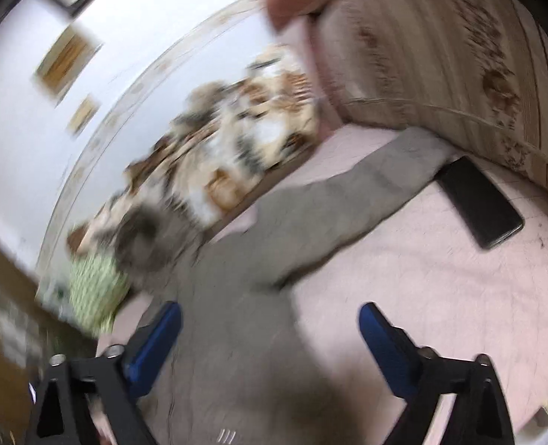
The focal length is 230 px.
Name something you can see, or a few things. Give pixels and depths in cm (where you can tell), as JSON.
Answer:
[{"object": "black phone", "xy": [479, 201]}, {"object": "jacket", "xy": [243, 286], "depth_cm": 35.5}]

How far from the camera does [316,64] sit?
0.53 metres

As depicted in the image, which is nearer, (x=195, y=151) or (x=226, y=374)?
(x=226, y=374)

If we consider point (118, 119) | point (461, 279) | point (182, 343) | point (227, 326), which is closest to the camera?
point (461, 279)

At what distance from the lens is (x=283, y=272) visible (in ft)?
1.01

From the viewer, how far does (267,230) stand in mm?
348

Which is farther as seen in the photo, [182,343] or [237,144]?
[237,144]

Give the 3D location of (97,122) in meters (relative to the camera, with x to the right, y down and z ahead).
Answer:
(-0.737, -0.441, 0.692)

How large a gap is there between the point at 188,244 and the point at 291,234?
33.5 centimetres

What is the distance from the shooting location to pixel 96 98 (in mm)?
639

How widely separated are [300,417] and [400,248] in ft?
0.75

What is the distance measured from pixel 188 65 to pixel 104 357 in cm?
95.3

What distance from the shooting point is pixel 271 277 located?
319 millimetres

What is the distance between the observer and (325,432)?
5.57 inches

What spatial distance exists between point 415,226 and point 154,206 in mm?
555

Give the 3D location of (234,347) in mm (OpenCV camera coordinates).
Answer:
(-54, 172, 281)

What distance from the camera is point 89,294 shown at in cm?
64.1

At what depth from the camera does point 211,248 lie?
20.76 inches
